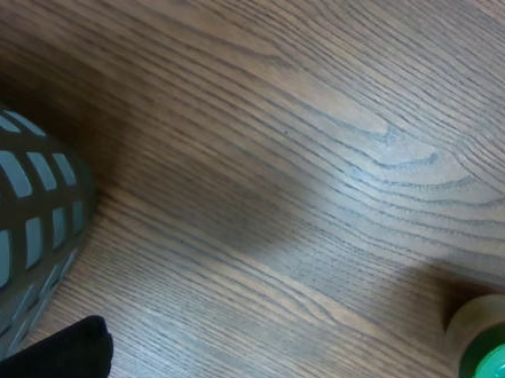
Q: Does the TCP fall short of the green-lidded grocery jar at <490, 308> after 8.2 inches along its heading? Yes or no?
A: no
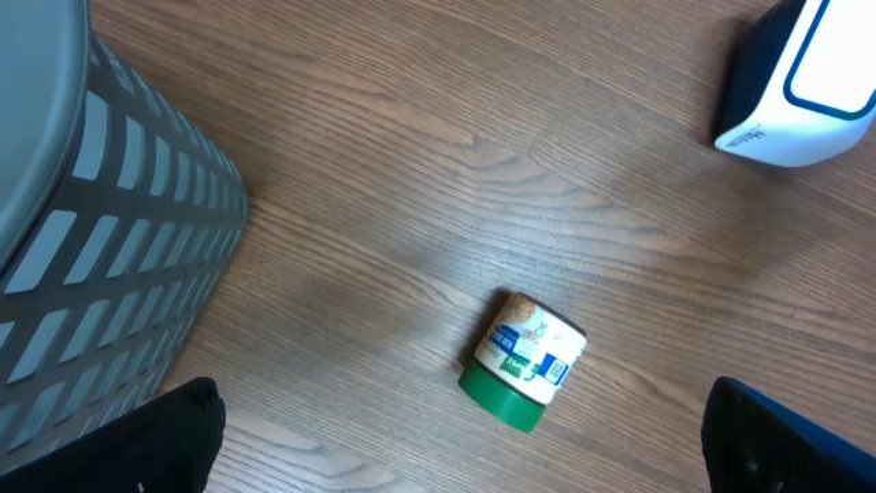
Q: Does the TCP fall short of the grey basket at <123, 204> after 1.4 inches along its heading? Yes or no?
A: yes
